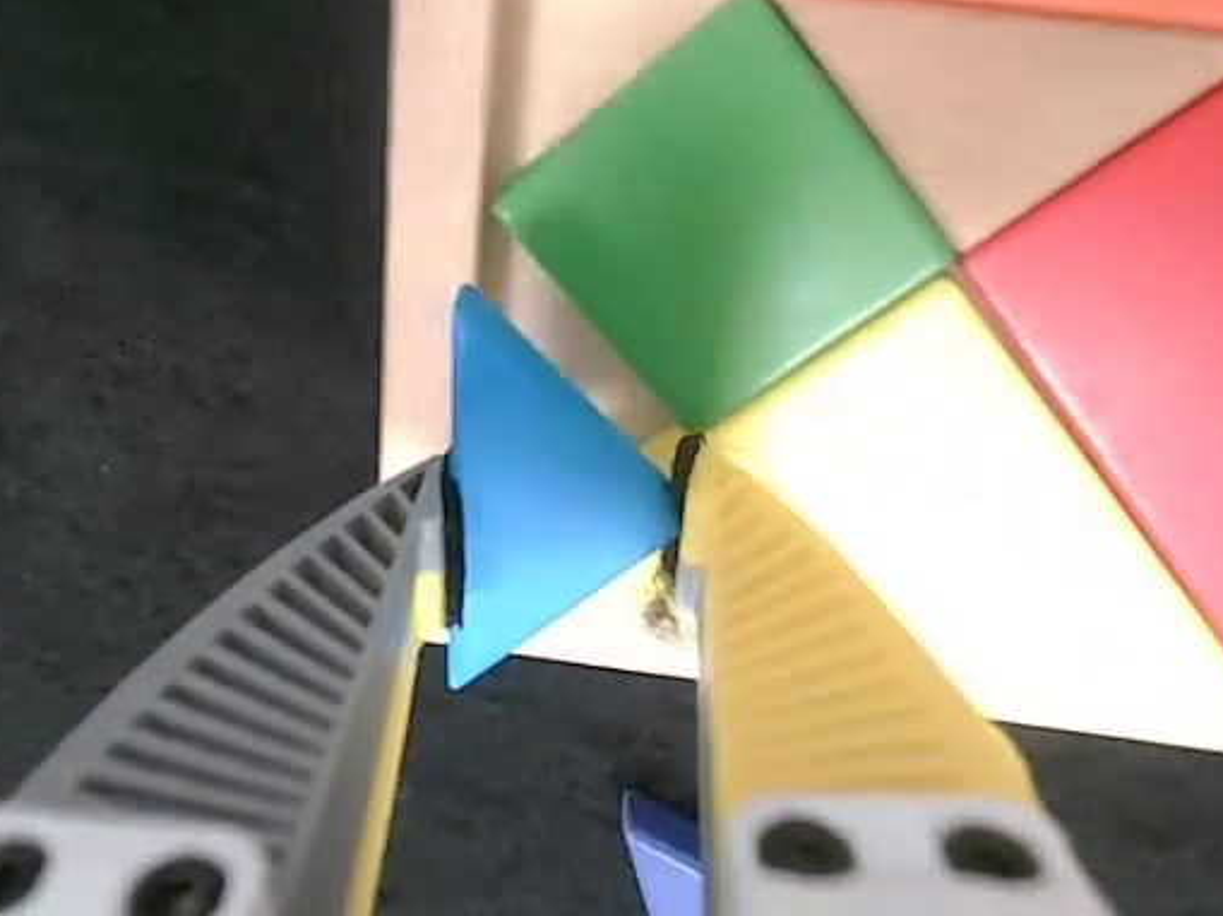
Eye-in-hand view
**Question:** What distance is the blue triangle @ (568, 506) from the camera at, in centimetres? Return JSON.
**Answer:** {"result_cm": 11.4}

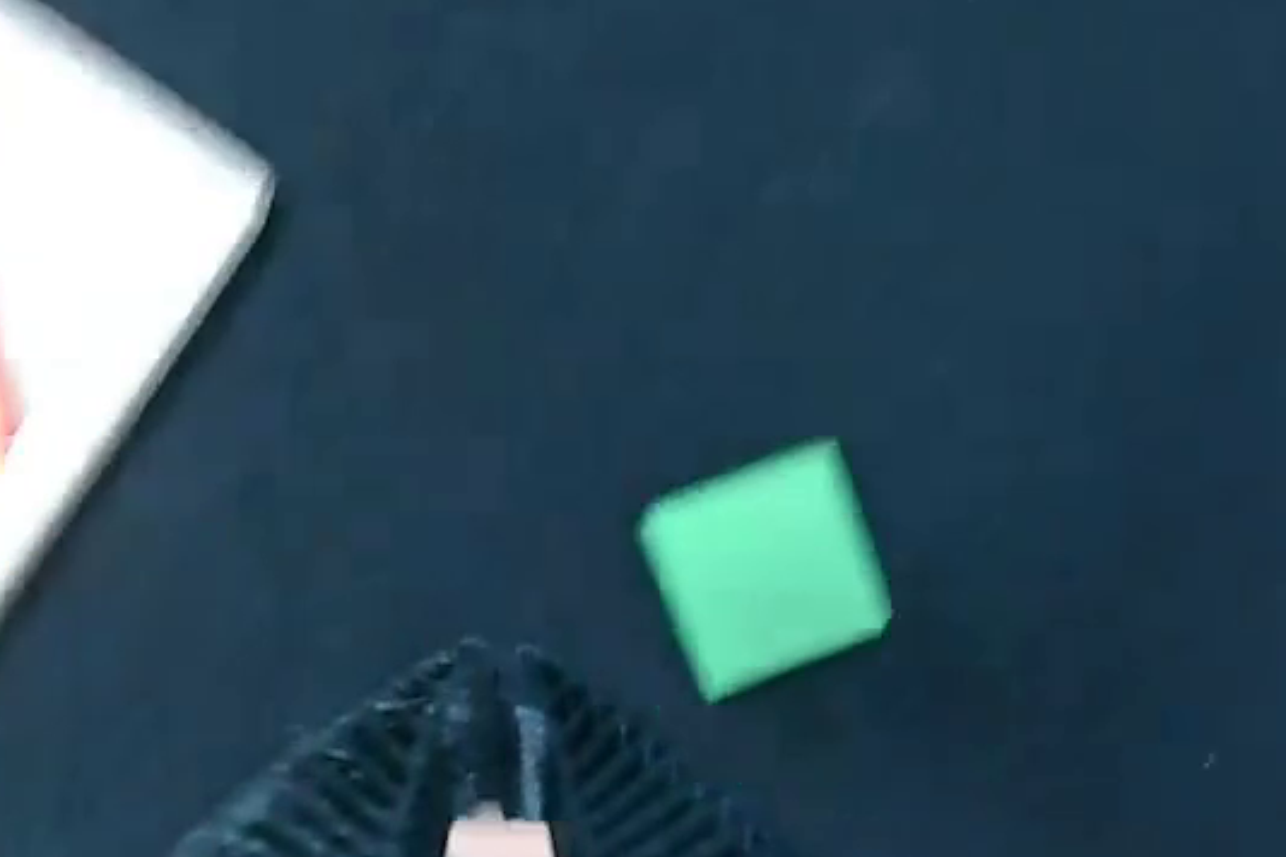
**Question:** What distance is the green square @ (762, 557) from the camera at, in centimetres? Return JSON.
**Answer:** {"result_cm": 19.8}

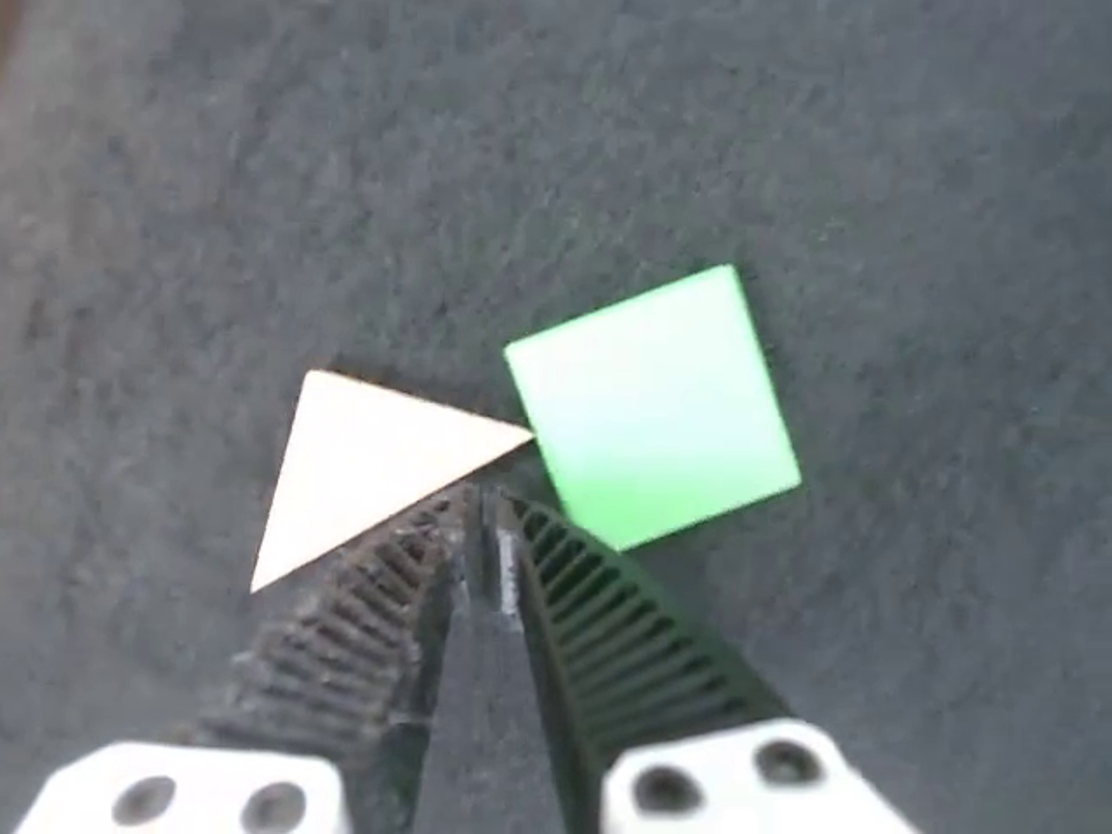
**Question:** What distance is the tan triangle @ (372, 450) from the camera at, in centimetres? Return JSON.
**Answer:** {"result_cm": 12.3}

